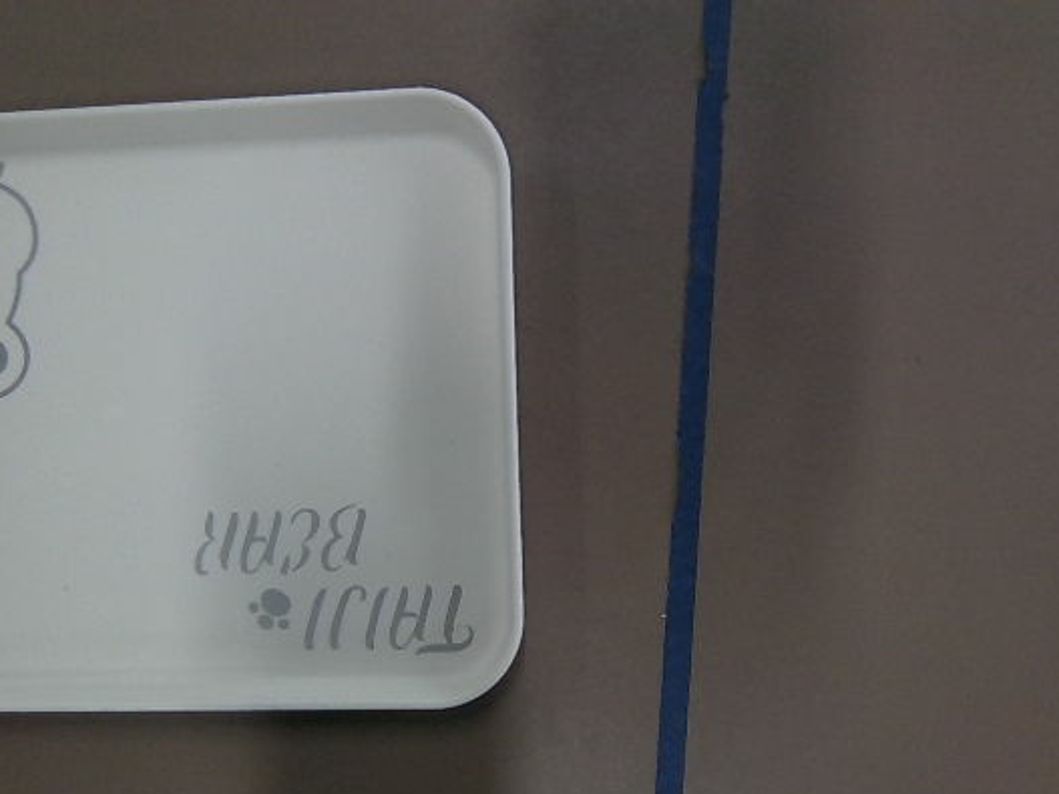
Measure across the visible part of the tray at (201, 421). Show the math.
True size ≈ 22.5 cm
Edge pixels: (196, 104), (203, 709)
Size in the image = √((203 − 196)² + (709 − 104)²) = 605 px
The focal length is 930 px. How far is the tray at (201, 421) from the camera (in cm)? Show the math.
Distance = focal length × true size ÷ size in the image = 930 × 22.5 ÷ 605 = 34.6 cm
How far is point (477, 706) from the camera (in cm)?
34.3
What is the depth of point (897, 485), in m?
0.333
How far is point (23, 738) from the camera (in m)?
0.356
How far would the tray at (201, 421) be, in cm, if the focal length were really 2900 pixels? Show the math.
Distance = focal length × true size ÷ size in the image = 2900 × 22.5 ÷ 605 = 107.9 cm
